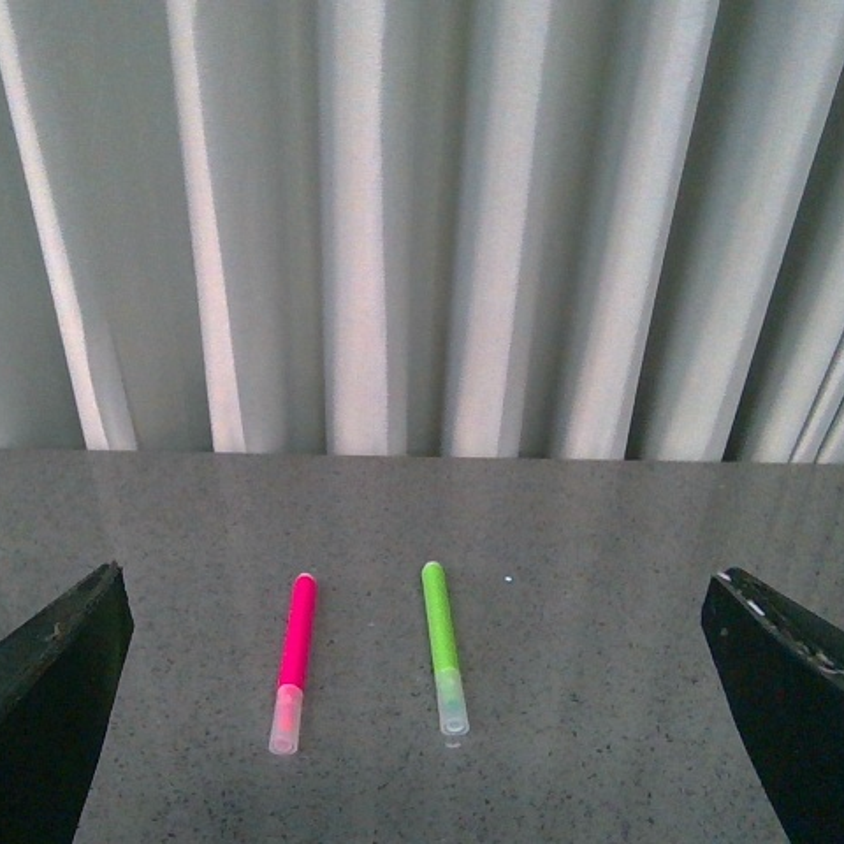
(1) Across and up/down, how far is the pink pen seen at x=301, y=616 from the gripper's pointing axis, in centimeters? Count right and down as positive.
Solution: -4, 26
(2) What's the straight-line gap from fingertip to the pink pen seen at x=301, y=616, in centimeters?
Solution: 37
